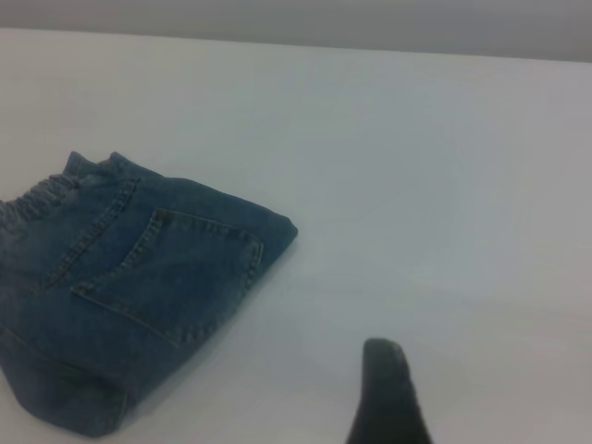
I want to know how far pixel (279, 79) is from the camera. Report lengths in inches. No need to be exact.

27

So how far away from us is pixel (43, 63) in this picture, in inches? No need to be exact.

29

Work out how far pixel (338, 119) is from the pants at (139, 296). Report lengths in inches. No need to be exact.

12

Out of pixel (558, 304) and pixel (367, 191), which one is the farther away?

pixel (367, 191)

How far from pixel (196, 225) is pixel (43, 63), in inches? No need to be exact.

14

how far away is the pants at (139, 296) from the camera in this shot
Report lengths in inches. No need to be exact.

20

